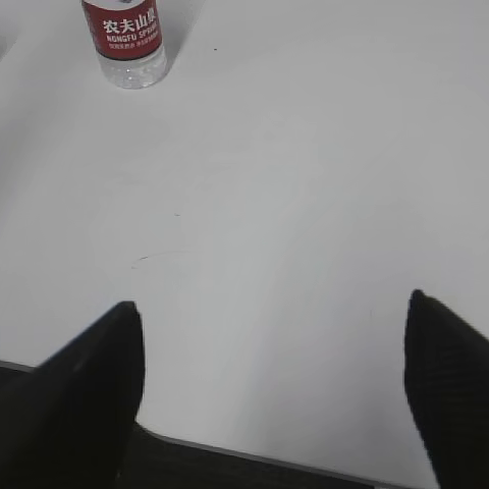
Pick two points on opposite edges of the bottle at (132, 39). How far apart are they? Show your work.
Real size ≈ 5.8 cm
Edges: (96, 47), (161, 33)
Size in pixels = √((161 - 96)² + (47 - 33)²) = 66 px
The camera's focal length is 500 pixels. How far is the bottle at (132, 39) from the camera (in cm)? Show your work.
Distance = focal length × real size / size in pixels = 500 × 5.8 / 66 = 43.9 cm
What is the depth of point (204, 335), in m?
0.338
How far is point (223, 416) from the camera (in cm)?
30.9
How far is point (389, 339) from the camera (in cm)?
33.9
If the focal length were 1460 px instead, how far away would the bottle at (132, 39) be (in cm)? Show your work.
Distance = focal length × real size / size in pixels = 1460 × 5.8 / 66 = 128.3 cm
